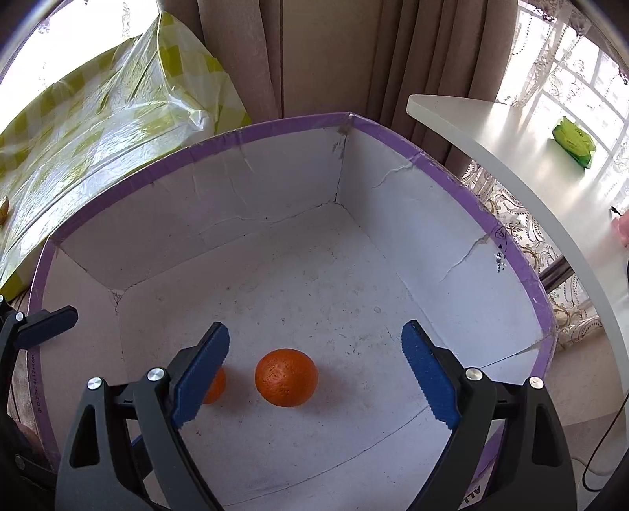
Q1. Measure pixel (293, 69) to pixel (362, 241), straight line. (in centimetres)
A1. 49.9 centimeters

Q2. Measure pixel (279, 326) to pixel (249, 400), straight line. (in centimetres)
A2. 7.0 centimeters

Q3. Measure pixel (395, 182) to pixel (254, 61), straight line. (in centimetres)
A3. 36.5 centimeters

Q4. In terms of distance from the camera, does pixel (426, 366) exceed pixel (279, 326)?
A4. no

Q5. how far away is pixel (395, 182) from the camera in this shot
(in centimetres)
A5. 19.4 centimeters

